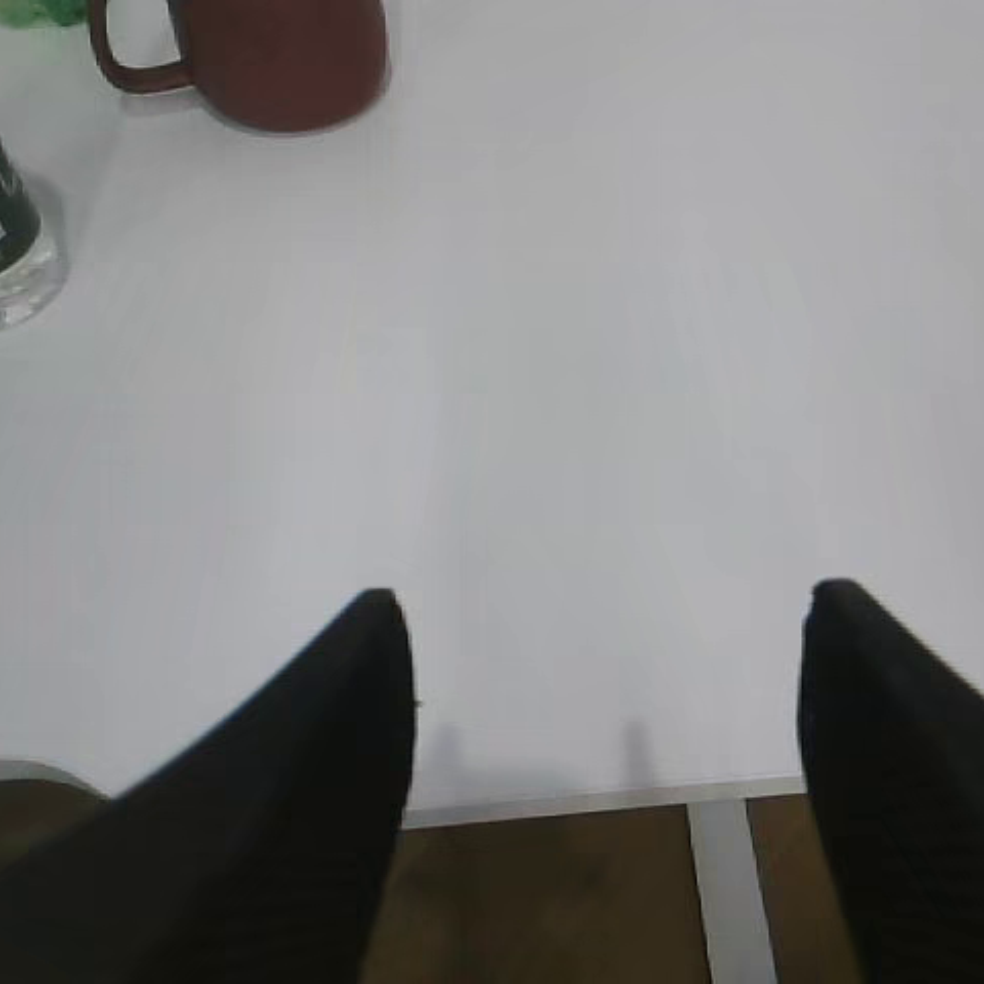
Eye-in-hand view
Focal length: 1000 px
The along-axis distance from the fingertips to the cup works out to 0.321m.
To center on the cup, the arm must translate left.
Measured in the wrist cam image, the cup's vertical distance from the end effector's aim line is 0.048m up.
